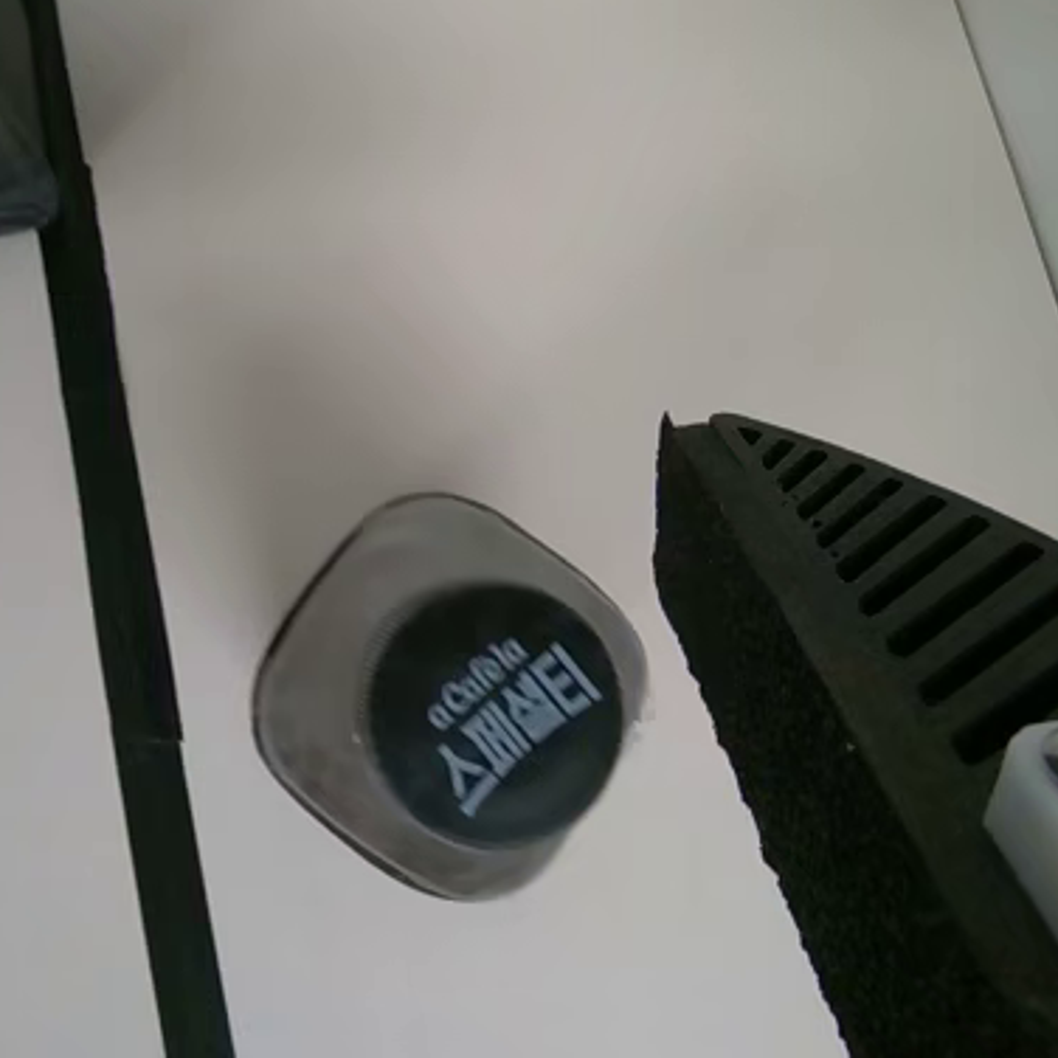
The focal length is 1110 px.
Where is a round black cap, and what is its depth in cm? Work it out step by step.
Location: (496, 718)
Edge pixels: (403, 623), (586, 806)
Span in the image = sqrt((586 - 403)**2 + (806 - 623)**2) = 259 px
Real span ~ 3.9 cm
Depth = focal length * real span / span in the image = 1110 * 3.9 / 259 = 16.7 cm
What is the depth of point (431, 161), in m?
0.359
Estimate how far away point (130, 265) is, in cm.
34.6
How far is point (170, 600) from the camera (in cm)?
32.5
